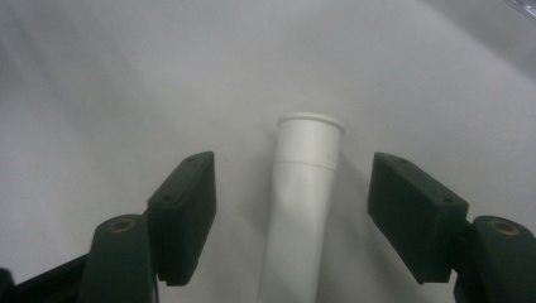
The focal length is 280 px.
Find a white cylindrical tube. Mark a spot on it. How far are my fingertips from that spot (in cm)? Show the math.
Where the fingertips would meet: pixel (289, 167), depth ≈ 11.2 cm
White cylindrical tube: pixel (310, 130), depth ≈ 9.9 cm
Ahead = object depth - fingertip depth = 9.9 - 11.2 = -1.3 cm
Right of the fingertips ≈ 0.6 cm
Down from the fingertips ≈ -1.4 cm
Distance = sqrt(ahead^2 + right^2 + down^2) = sqrt((-1.3)^2 + 0.6^2 + (-1.4)^2) = 2.0 cm
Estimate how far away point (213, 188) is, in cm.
9.6
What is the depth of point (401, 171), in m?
0.079
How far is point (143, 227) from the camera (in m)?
0.061
